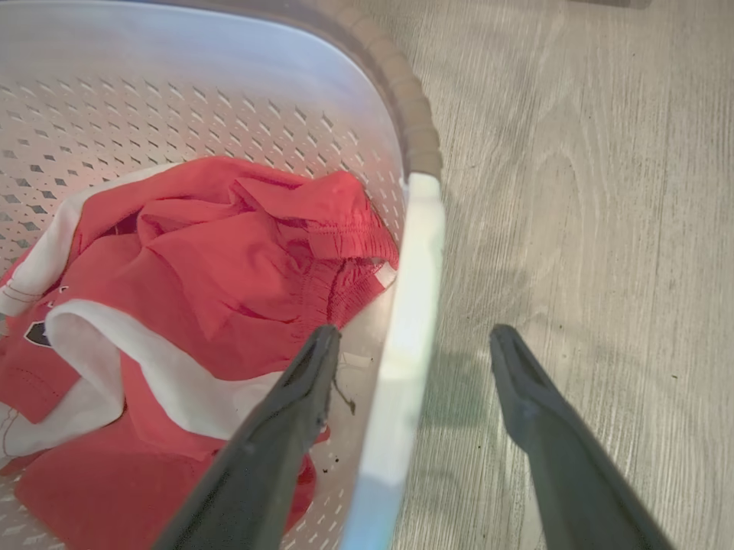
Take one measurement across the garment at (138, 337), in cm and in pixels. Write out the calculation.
Real size ≈ 19.7 cm
Edges: (22, 464), (289, 174)
Size in pixels = sqrt((289 - 22)^2 + (464 - 174)^2) = 394 px
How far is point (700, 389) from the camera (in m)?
0.219
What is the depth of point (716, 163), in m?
0.243
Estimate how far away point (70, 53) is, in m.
0.136
